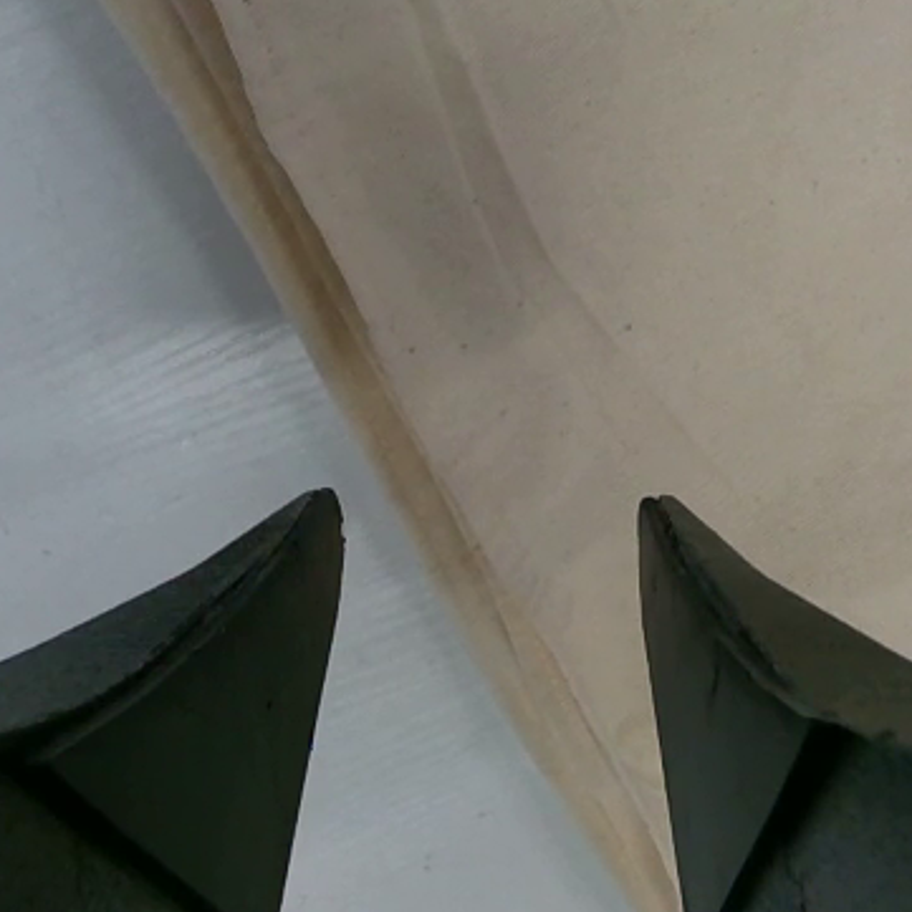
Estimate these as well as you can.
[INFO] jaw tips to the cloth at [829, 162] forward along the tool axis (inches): 2.7
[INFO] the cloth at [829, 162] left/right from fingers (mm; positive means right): 60
